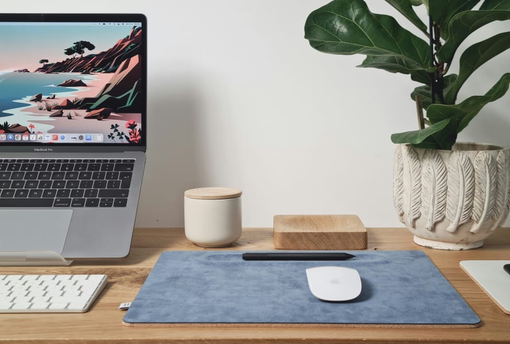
The blue suede mouse pad at pixel [292, 296] and the white mouse at pixel [334, 283]: distance (centimetres)? Roughly is fine. 5
Guess how far the white mouse at pixel [334, 283] is from the lens. Give it in centimetres. Roughly is fine. 81
Out of the wooden block at pixel [319, 232] and the blue suede mouse pad at pixel [292, 296], which is closer in? blue suede mouse pad
How far does the camera sit from the wooden jar lid at pixel [213, 193] (centimetres)? Roughly is fine. 97
Estimate, in the real 3D scene, the distance from the point at [377, 102] to the wooden jar lid at pixel [213, 193]. Give it in centimetres. Roughly is fine. 31
The keyboard key at pixel [114, 193] from the wooden block at pixel [319, 232], distance (centimetres)? Roughly is fine. 28
